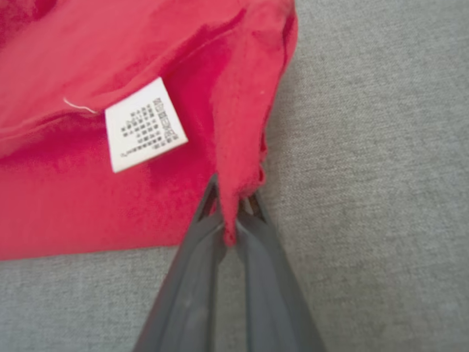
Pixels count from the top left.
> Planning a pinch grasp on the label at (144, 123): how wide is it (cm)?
The real-world width of the label at (144, 123) is close to 2.7 cm.
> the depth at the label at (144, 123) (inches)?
The distance between the lens and the label at (144, 123) is 4.0 in.
